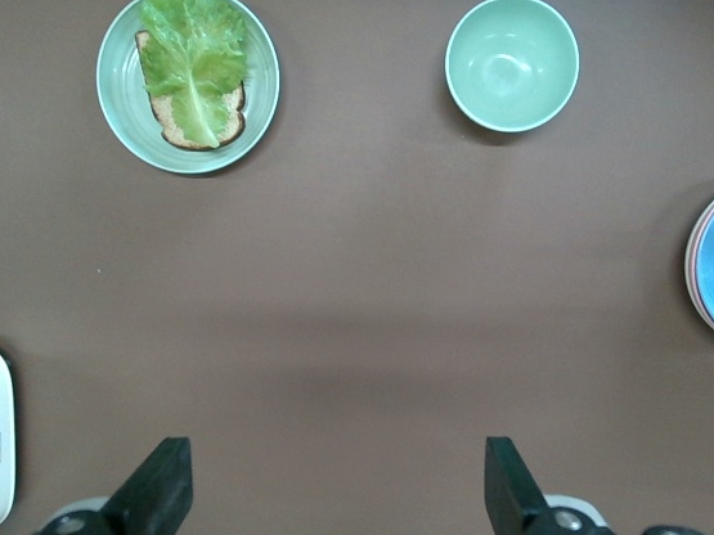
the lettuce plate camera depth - 20.7 inches
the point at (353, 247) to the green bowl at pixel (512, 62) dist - 10.5 inches
